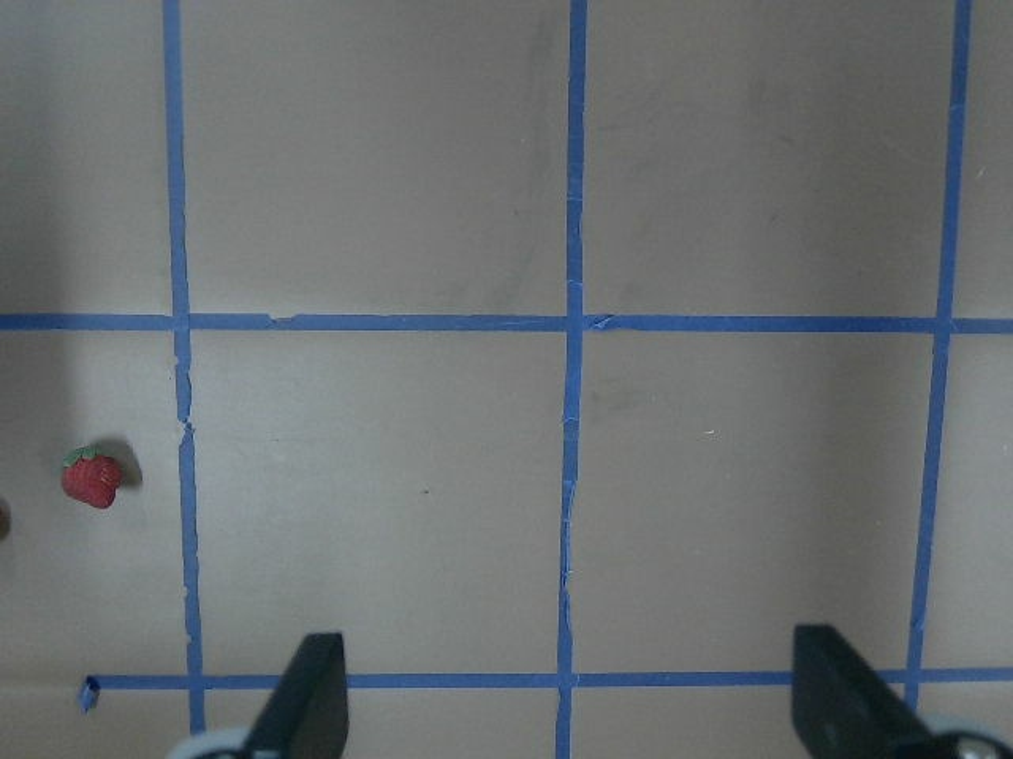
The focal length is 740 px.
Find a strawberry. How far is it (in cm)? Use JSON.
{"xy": [92, 475], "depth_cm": 43.3}
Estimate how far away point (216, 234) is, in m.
0.445
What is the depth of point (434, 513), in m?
0.471
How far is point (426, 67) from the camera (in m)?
0.436
